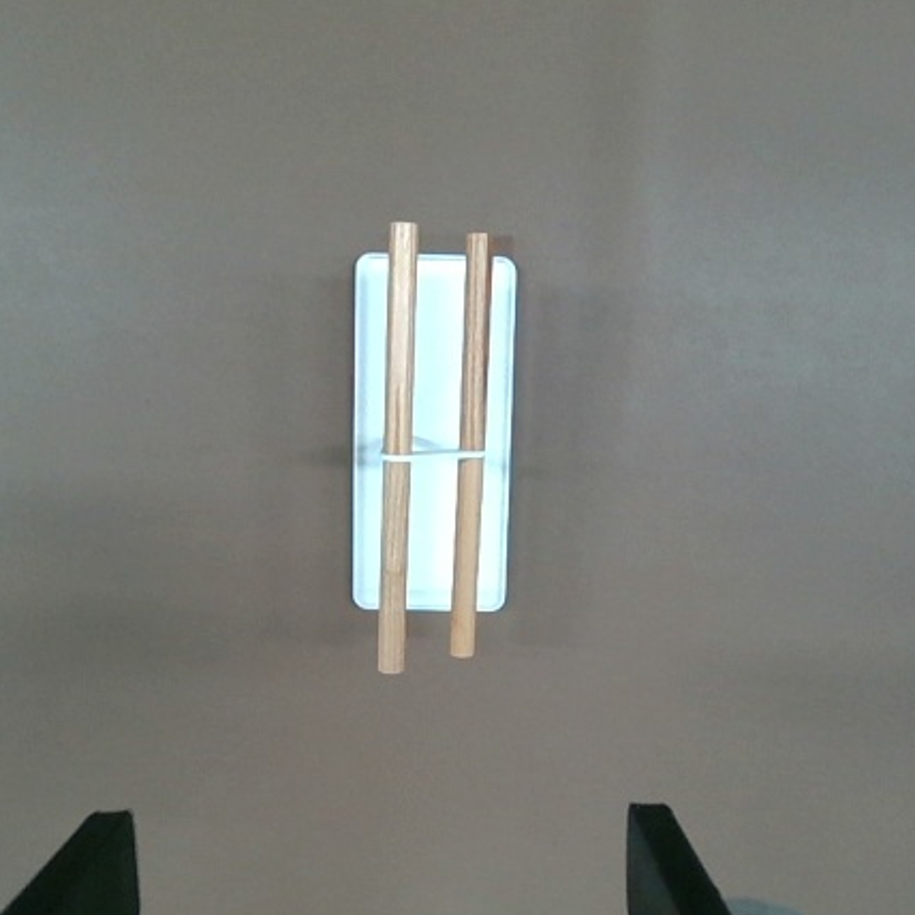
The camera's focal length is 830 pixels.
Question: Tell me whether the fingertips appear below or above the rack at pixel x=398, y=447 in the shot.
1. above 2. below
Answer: 2

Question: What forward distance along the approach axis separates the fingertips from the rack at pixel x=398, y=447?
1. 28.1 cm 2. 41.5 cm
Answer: 1

